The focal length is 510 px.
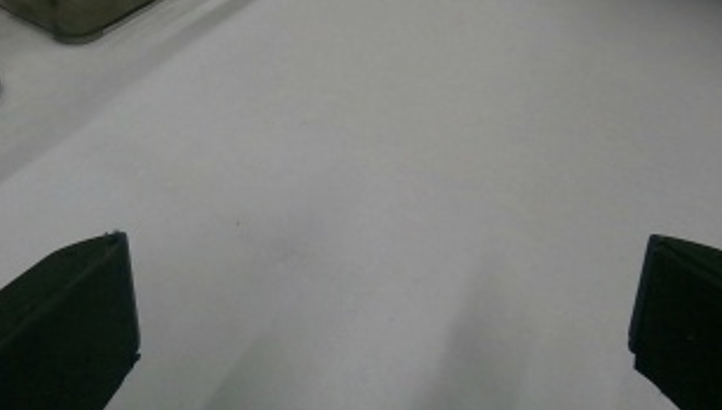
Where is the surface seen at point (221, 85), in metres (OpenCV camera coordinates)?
(-0.053, -0.045, 0.192)

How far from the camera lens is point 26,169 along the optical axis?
151 millimetres

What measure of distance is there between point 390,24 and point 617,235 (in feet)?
0.446

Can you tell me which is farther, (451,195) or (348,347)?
(451,195)

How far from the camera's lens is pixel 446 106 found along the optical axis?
8.15 inches

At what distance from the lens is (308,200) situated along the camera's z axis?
163 mm

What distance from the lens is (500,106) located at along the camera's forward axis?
0.699 feet

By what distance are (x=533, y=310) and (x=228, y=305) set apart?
0.088 m

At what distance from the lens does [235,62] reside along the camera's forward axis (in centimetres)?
20.3

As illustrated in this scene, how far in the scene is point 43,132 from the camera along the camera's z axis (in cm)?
16.2

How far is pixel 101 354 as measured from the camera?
0.073 metres

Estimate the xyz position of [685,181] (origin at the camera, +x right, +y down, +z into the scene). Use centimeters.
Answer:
(12.6, -0.9, 20.2)

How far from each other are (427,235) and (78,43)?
0.499 feet

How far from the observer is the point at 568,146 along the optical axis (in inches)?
8.03

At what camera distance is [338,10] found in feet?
0.790

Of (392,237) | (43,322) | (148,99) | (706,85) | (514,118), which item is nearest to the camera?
(43,322)

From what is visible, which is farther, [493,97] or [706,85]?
[706,85]

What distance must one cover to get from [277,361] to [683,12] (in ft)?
1.008

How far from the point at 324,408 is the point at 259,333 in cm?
2.6

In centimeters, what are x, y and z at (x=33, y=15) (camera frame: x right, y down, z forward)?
(-12.4, -7.2, 18.8)

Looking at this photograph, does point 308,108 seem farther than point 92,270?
Yes

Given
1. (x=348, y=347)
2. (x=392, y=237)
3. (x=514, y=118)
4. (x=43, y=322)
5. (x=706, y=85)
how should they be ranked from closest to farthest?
1. (x=43, y=322)
2. (x=348, y=347)
3. (x=392, y=237)
4. (x=514, y=118)
5. (x=706, y=85)

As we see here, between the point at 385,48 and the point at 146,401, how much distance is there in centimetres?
17.2
